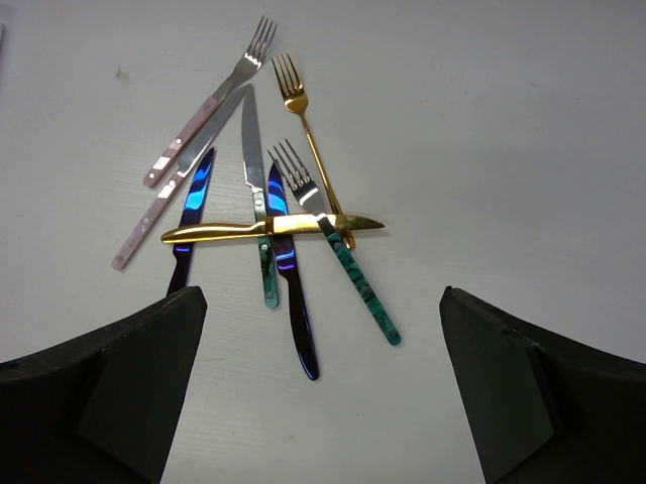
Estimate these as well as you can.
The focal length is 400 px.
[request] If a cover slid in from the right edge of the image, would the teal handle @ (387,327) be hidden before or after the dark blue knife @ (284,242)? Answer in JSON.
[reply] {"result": "before"}
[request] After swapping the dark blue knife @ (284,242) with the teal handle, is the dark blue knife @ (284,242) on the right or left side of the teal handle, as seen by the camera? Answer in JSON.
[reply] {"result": "right"}
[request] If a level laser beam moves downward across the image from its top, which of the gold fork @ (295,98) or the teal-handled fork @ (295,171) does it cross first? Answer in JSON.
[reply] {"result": "the gold fork"}
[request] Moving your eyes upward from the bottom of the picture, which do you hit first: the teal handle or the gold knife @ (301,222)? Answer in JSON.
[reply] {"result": "the teal handle"}
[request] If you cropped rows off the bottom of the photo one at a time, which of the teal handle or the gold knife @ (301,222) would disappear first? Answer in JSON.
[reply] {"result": "the teal handle"}
